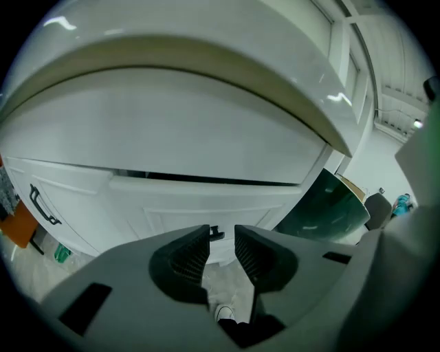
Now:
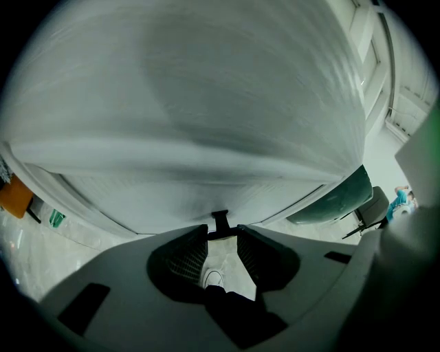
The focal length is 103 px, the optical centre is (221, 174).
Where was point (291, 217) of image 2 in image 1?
hidden
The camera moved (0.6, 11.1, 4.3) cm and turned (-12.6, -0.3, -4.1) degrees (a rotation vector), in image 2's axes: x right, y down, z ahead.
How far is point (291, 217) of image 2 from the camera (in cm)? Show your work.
Same point in image 1: hidden, so can't triangulate
Depth ≈ 76.6 cm
